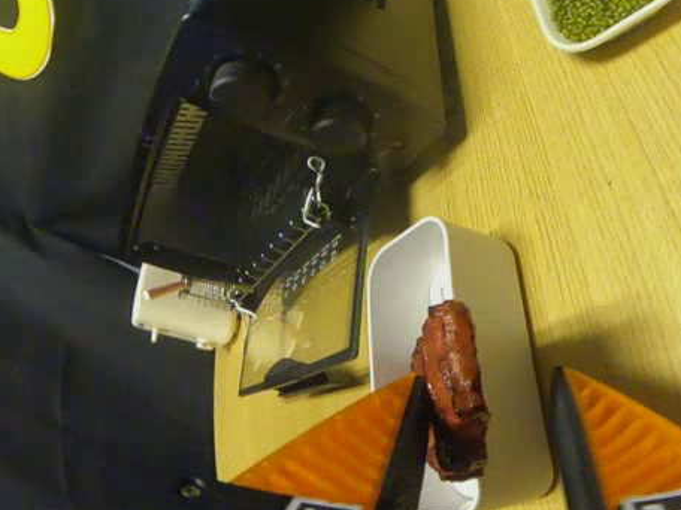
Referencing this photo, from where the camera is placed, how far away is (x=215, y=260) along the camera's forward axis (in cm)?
49.7

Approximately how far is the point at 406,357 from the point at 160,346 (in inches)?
38.99

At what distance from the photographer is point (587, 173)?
18.7 cm

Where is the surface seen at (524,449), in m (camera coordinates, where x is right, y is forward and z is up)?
(0.065, 0.166, -0.091)

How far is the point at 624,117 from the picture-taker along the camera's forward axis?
17.1 centimetres

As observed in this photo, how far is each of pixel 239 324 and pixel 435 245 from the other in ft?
1.805

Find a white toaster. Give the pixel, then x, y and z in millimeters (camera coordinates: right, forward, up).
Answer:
(184,316), at (-239, 694, -111)

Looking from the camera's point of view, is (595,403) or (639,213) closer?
(595,403)

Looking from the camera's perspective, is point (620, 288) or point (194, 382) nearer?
point (620, 288)

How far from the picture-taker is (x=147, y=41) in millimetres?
599

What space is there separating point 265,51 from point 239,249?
1.030 feet

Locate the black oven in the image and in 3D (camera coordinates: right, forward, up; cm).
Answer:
[297,61], at (-2.8, 24.1, 11.6)

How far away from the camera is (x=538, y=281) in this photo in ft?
0.668

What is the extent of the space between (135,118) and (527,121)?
2.241 ft

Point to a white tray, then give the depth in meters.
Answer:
(448, 275), 0.189 meters

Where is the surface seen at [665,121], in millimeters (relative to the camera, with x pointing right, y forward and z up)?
(128, 151, 58)

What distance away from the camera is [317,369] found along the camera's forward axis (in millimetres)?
326

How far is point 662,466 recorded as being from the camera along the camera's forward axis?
8.0 centimetres

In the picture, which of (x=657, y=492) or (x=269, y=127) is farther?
(x=269, y=127)

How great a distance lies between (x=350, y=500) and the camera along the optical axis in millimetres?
90
